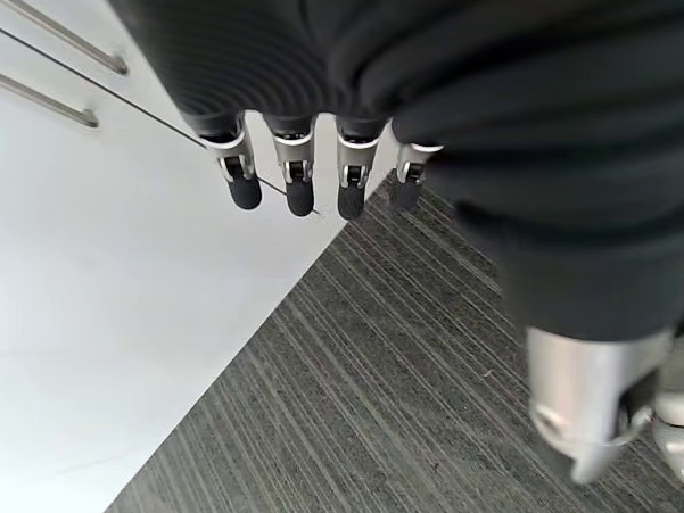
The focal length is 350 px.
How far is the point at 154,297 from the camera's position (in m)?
0.581

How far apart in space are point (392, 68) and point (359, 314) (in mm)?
647

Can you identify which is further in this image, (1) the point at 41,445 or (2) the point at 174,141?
(1) the point at 41,445

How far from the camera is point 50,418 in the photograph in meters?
0.636

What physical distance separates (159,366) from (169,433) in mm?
336

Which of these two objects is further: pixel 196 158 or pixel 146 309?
pixel 146 309

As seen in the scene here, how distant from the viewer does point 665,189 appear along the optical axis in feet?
0.143

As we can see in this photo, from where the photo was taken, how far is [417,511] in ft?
1.828

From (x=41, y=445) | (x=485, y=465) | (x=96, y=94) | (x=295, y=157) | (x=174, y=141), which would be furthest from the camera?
(x=41, y=445)

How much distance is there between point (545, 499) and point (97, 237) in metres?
0.699

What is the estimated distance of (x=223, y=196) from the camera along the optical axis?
52.2cm

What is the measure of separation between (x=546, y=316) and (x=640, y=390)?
4.7 centimetres

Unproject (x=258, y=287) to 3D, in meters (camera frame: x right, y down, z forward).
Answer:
(-0.167, 0.063, 0.714)

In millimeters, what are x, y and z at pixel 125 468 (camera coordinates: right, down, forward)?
(-578, 568, 929)

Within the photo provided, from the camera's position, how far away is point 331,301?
28.70 inches

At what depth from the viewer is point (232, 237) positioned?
23.05 inches

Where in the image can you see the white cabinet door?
(84, 271)

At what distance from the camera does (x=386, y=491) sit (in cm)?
59.1
